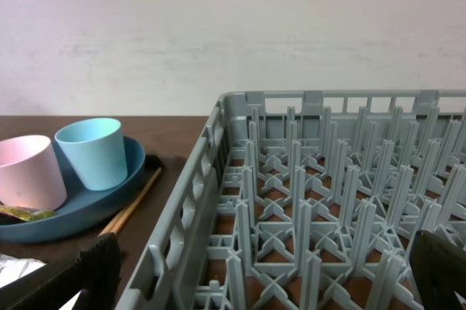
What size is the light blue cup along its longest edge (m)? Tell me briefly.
I make the light blue cup about 0.099 meters.
